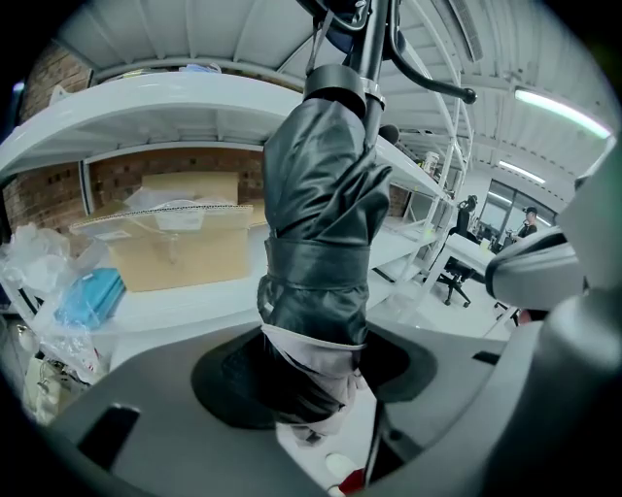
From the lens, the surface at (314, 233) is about 2.8 inches away.
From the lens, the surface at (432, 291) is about 60.1 inches away.
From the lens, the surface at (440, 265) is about 27.5 inches away.
